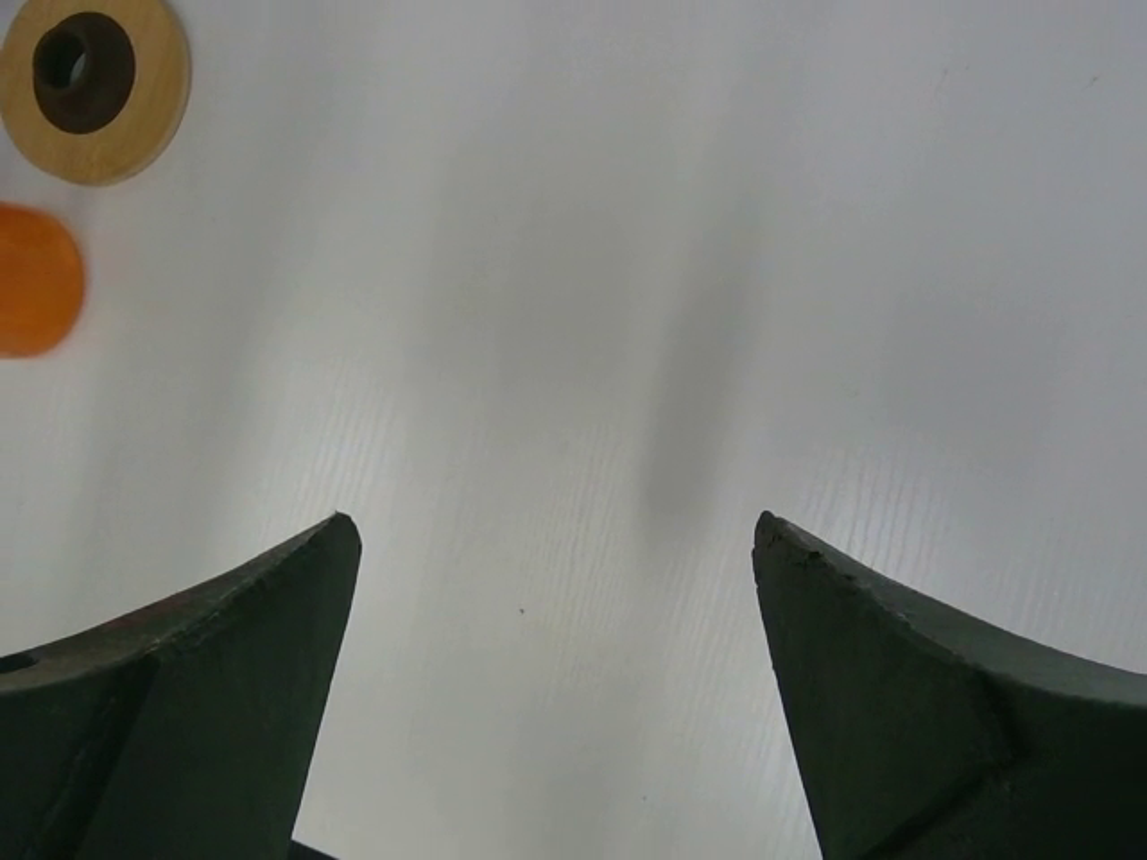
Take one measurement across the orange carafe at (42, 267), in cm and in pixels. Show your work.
Physical span ~ 7.9 cm
Opposite edges: (42, 214), (42, 352)
Span in the image = 352 - 214 = 138 px
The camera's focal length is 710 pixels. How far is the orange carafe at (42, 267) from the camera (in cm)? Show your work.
Distance = focal length * physical span / span in the image = 710 * 7.9 / 138 = 40.6 cm
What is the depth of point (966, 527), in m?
0.306
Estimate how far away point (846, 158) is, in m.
0.317
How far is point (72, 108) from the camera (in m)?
0.389
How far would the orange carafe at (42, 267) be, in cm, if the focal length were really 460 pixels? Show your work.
Distance = focal length * physical span / span in the image = 460 * 7.9 / 138 = 26.3 cm
